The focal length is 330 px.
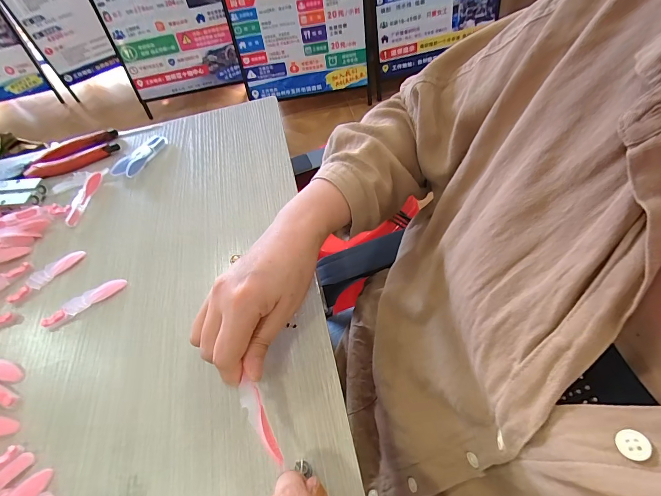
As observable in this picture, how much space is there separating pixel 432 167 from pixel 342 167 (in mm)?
87

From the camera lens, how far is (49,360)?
29.8 centimetres

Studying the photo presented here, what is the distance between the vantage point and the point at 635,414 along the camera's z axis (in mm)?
142

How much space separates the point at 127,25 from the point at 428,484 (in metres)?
2.24

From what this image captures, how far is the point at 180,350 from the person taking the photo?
0.939 ft

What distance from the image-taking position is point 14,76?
1.96 m

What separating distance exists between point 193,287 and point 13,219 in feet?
0.83

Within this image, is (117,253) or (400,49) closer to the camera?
(117,253)

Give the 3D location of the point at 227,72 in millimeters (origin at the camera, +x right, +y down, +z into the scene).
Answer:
(-542, -923, 1737)

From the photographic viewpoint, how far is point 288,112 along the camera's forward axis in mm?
1668

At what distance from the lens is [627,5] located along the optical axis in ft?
0.54

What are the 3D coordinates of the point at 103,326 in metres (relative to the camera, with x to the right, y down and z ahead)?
(-0.212, 0.074, 0.310)

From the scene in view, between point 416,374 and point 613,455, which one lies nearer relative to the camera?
point 613,455

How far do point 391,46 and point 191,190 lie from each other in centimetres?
150.7

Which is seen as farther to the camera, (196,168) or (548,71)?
(196,168)

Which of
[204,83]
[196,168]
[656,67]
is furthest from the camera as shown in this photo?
[204,83]

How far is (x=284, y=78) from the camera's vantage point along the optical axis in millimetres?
1539

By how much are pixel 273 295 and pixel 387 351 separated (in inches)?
6.56

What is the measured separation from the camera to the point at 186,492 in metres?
0.23

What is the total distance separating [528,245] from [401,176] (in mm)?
153

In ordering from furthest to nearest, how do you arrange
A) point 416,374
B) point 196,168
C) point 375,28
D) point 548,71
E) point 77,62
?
1. point 77,62
2. point 375,28
3. point 196,168
4. point 416,374
5. point 548,71

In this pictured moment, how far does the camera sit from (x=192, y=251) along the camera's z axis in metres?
0.34

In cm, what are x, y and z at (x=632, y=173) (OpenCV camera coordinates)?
(13.1, -3.2, 14.3)
